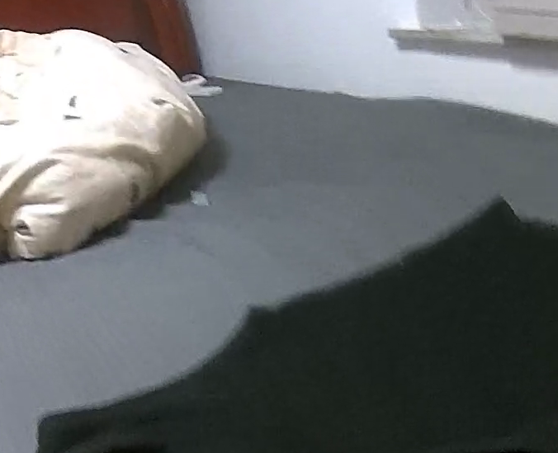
> distance from camera to the black shirt seen at <464, 387>?
353 millimeters
> The point at <395, 219> closer than 1000 millimeters to the lens?
yes
> how far between the black shirt seen at <464, 387> and the bed seen at <341, 163>
529 millimeters
> Please tell me whether the bed seen at <341, 163> or the point at <319, 136> is farther from the camera.
the point at <319, 136>
